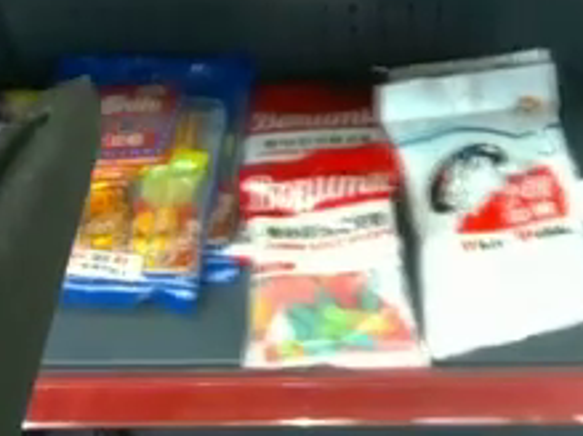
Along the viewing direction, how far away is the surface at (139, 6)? ~29.1 inches.
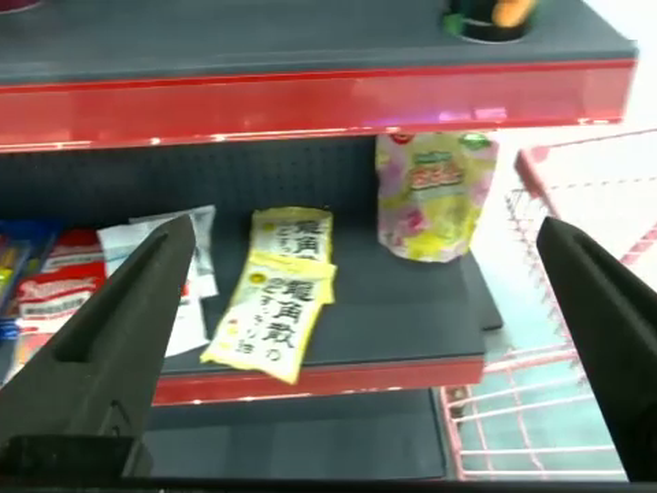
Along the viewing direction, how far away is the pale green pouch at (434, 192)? ~25.5 inches.
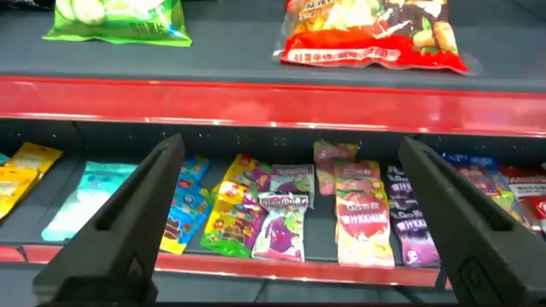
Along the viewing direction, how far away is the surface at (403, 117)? ~10.3 inches.
